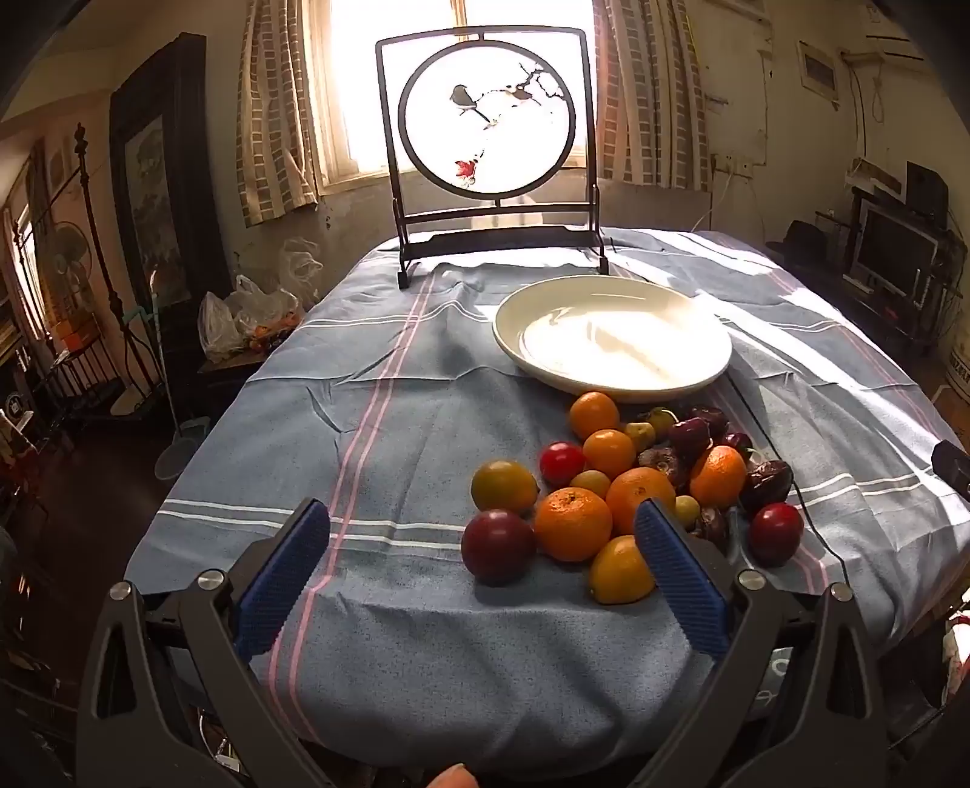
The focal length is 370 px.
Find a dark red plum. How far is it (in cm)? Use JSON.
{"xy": [499, 546], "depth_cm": 18.3}
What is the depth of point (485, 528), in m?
0.19
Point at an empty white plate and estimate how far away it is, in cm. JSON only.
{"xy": [613, 337], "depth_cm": 39.1}
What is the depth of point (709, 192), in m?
1.06
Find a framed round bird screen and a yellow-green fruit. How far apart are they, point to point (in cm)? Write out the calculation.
Framed round bird screen: pixel (491, 152), depth: about 52.9 cm
Yellow-green fruit: pixel (504, 487), depth: about 21.9 cm
Difference across the image: about 46.6 cm
Depth difference = 52.9 - 21.9 = 31.0 cm
Distance = sqrt(difference across the image^2 + depth difference^2) = sqrt(46.6^2 + 31.0^2) = 56.0 cm
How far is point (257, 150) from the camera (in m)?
0.87
